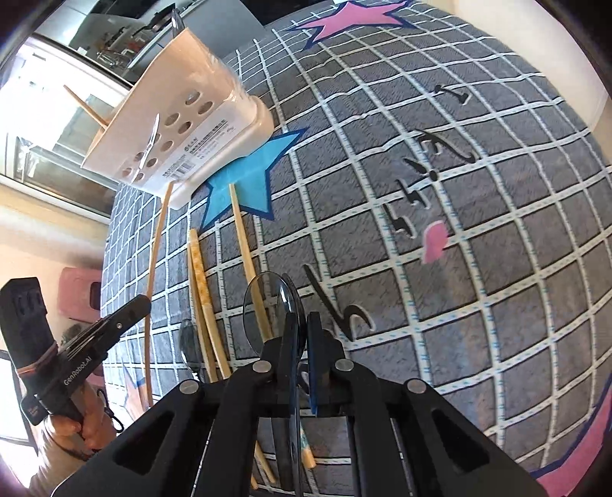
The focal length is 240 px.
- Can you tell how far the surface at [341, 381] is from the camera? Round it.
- Close to 7cm.
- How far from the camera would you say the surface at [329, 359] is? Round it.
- I'd say 8cm.
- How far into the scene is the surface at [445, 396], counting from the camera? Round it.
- The surface at [445, 396] sits about 9cm away.
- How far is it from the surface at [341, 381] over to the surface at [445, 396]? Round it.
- Best guess: 8cm.
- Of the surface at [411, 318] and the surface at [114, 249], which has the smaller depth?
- The surface at [411, 318] is closer to the camera.
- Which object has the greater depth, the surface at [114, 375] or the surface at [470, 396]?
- The surface at [114, 375].
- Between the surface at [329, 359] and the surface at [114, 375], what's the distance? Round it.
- About 41cm apart.
